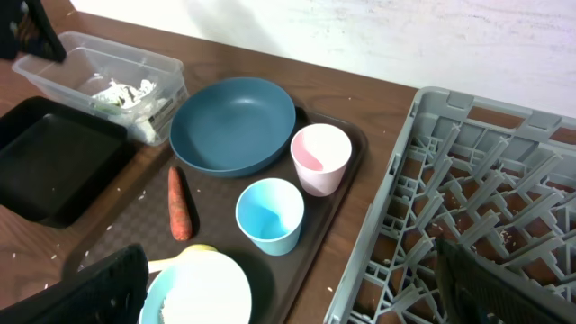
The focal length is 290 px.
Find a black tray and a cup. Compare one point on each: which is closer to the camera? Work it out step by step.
Black tray: at (67, 151), depth ≈ 51.9 cm
Cup: at (271, 202), depth ≈ 36.3 cm
Depths: 36.3 < 51.9
Answer: cup
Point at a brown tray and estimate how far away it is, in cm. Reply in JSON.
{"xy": [274, 273], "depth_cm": 36.2}
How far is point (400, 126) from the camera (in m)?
0.483
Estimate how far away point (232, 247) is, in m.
0.387
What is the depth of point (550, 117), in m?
0.348
